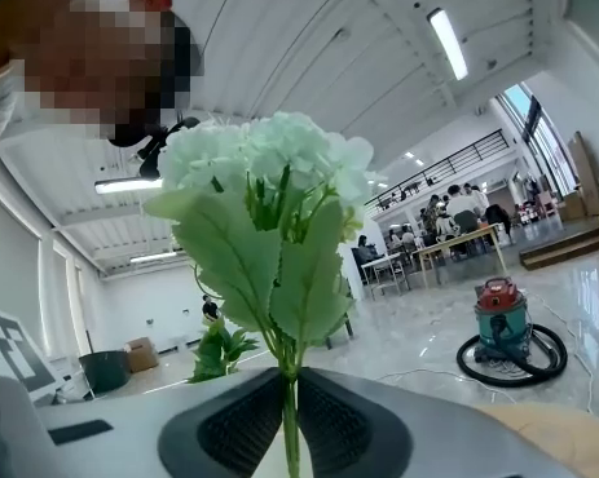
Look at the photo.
Tell me how far into the scene the spot at (355, 293) sits, measured from the camera. Give it in centimeters. -> About 448 centimeters from the camera.
How far into the scene is the spot at (382, 149), counting from the camera? Give it in centimeters. -> Roughly 377 centimeters.
Can you tell how much farther the camera is from the spot at (343, 123) than from the spot at (307, 317)? Give it in centimeters. -> 273 centimeters more distance.
Guess how far the spot at (452, 238) is from the lens. Give it in centimeters. -> Depth: 269 centimeters.
Depth check: which is nearer the camera, the spot at (408, 349) or the spot at (458, 302)? -> Should be the spot at (408, 349).
What distance is there between the spot at (355, 293) and the spot at (343, 123)? Give it in centimeters. -> 356 centimeters
